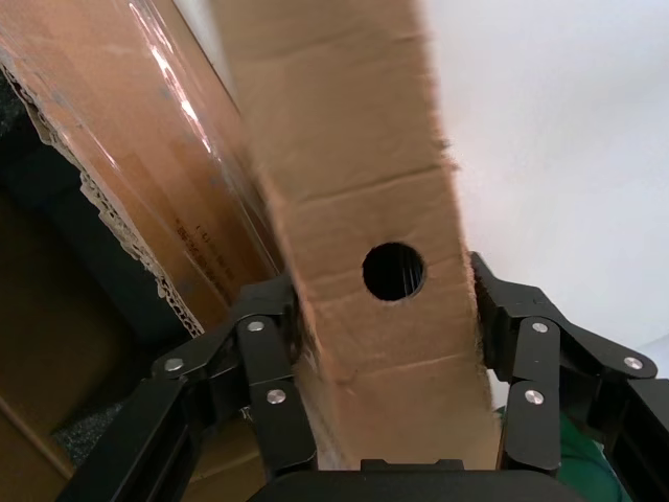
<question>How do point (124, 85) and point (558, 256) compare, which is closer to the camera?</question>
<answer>Point (124, 85) is nearer.</answer>
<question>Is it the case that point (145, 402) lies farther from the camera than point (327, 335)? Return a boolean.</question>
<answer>false</answer>
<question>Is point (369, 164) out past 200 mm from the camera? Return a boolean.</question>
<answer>false</answer>
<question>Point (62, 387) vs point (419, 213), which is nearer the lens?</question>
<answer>Should be point (419, 213).</answer>
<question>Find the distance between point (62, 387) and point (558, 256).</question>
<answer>About 466 mm apart.</answer>
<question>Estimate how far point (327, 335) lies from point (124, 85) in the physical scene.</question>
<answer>159 mm</answer>
